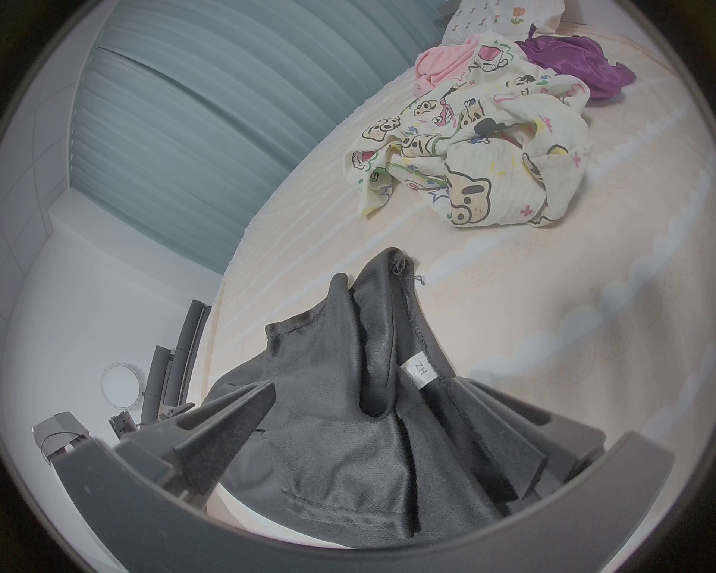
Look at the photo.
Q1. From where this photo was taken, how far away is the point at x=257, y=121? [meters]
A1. The point at x=257, y=121 sits about 0.976 meters away.

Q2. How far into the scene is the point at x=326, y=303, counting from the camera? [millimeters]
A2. The camera is 205 millimeters from the point at x=326, y=303.

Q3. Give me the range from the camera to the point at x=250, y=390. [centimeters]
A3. 7.5 centimeters or so.

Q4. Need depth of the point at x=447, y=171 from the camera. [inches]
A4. About 4.4 inches from the camera.

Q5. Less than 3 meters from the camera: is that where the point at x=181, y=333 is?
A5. yes

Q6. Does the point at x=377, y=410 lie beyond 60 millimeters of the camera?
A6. yes

